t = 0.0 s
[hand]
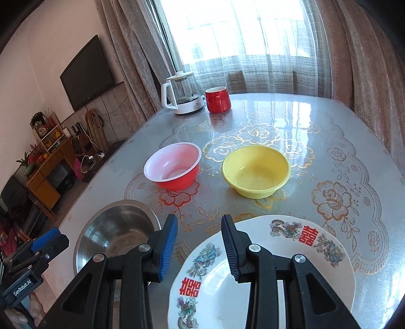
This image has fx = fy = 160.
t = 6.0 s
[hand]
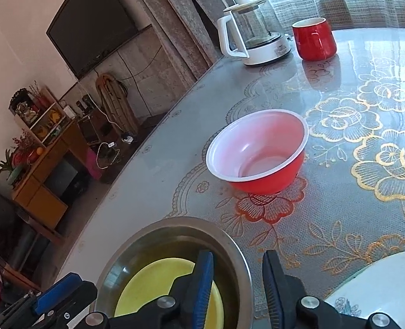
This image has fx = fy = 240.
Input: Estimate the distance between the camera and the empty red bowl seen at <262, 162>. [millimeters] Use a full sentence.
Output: The distance between the lens and the empty red bowl seen at <262, 162> is 298 mm.
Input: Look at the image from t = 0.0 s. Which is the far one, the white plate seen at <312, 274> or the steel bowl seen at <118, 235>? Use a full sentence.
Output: Of the pair the white plate seen at <312, 274> and the steel bowl seen at <118, 235>, the one farther out is the steel bowl.
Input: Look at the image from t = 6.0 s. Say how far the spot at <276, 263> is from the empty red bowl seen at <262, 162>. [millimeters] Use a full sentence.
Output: Measured point to point, the spot at <276, 263> and the empty red bowl seen at <262, 162> are 211 mm apart.
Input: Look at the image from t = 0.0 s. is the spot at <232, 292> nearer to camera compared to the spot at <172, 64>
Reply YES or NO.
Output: YES
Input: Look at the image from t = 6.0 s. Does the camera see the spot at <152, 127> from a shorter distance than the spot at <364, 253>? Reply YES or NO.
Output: NO
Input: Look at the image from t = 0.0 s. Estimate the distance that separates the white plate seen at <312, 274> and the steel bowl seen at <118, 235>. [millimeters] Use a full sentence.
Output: The estimated distance from the steel bowl seen at <118, 235> to the white plate seen at <312, 274> is 293 mm.
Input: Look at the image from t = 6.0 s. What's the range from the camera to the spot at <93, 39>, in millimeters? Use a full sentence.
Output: The photo places the spot at <93, 39> at a depth of 1455 mm.
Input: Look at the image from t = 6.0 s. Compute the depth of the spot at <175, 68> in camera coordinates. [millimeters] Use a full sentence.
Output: The spot at <175, 68> appears at a camera distance of 1303 mm.
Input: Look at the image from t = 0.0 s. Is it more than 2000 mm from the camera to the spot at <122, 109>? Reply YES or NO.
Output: NO
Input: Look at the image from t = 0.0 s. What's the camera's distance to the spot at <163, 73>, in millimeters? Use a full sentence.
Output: Looking through the camera, the spot at <163, 73> is about 856 mm away.
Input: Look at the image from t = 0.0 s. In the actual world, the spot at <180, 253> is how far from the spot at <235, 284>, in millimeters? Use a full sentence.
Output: Taking depth into account, the spot at <180, 253> and the spot at <235, 284> are 94 mm apart.
